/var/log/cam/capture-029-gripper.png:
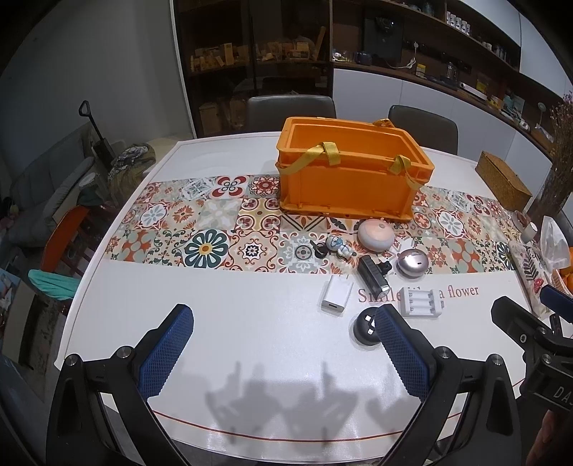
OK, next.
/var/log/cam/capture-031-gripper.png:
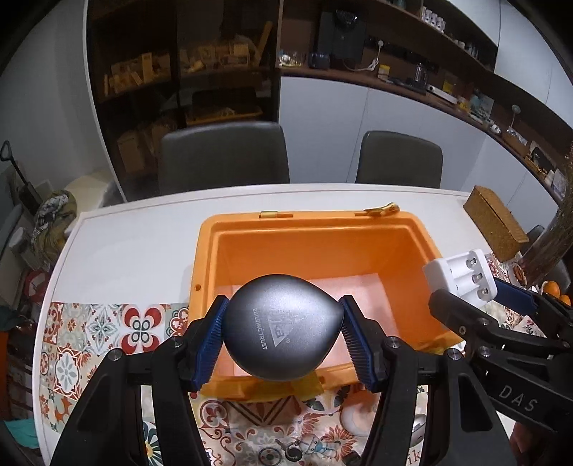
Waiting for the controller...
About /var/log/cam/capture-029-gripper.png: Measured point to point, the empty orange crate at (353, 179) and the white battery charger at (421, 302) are 247 millimeters apart.
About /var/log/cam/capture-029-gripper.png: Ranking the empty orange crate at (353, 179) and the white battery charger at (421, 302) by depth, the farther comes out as the empty orange crate.
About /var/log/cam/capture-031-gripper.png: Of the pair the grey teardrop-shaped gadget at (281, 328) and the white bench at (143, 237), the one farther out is the white bench.
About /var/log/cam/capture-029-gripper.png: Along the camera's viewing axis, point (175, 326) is 89 millimeters out.
